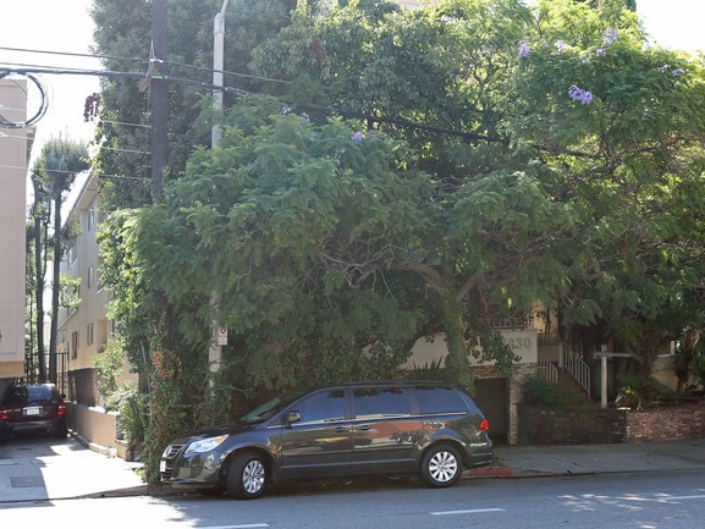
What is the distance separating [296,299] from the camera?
1535 centimetres

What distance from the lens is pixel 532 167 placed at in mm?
15249

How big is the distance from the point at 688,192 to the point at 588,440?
26.4 feet

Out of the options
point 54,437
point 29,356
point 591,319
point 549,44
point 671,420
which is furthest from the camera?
point 29,356

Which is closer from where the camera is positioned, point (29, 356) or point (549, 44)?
point (549, 44)

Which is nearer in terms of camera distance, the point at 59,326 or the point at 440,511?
the point at 440,511

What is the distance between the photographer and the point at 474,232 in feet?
47.8

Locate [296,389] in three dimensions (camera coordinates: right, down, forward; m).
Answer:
(-0.95, 2.11, 16.42)

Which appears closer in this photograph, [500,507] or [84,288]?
[500,507]

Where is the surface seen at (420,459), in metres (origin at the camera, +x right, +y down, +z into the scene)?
(1.04, 2.98, 14.81)

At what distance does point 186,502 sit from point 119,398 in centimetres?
489

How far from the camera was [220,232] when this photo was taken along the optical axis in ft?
45.1

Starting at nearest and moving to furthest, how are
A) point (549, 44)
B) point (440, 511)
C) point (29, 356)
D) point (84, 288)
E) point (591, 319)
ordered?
point (440, 511) → point (549, 44) → point (591, 319) → point (84, 288) → point (29, 356)

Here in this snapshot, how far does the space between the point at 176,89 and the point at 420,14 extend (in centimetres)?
523

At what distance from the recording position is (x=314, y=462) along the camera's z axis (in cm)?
1419

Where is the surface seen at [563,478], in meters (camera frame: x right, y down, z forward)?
(3.74, 3.78, 17.13)

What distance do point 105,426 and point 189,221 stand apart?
8.67 m

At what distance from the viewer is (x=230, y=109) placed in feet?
55.8

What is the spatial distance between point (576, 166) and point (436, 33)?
143 inches

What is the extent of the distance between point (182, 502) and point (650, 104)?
8.99 metres

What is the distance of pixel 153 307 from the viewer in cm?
1626

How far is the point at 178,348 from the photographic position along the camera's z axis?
16.7 metres

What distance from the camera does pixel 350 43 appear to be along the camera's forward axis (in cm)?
1778
